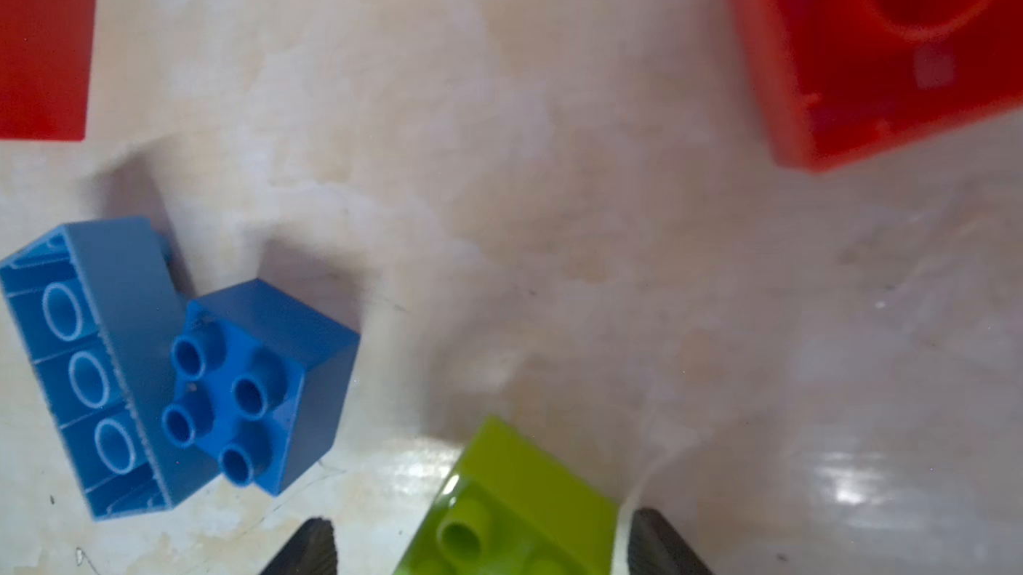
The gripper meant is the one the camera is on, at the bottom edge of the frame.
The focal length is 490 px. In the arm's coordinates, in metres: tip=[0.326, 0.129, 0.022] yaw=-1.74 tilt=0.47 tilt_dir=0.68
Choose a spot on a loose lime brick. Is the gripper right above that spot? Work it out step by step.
Loose lime brick: at (508, 555)
Spot straight below the gripper: (484, 544)
Offset right in the picture: about 0.007 m
Offset up in the picture: about 0.002 m
Picture right, in the arm's axes = (cos(yaw), sin(yaw)) = (cos(-1.74), sin(-1.74)) = (-0.168, -0.986)
Picture up, in the arm's axes = (-sin(yaw), cos(yaw)) = (0.986, -0.168)
Move = offset right * picture right + offset up * picture up = 0.007 * (-0.168, -0.986) + 0.002 * (0.986, -0.168) = (0.001, -0.007) m
Goal = tip + move = (0.326, 0.129) + (0.001, -0.007) = (0.327, 0.122) m
Length of the move = sqrt(0.001^2 + (-0.007)^2) = 0.007 m
Lined up (within 0.02 m)? 0.007 < 0.02, so yes
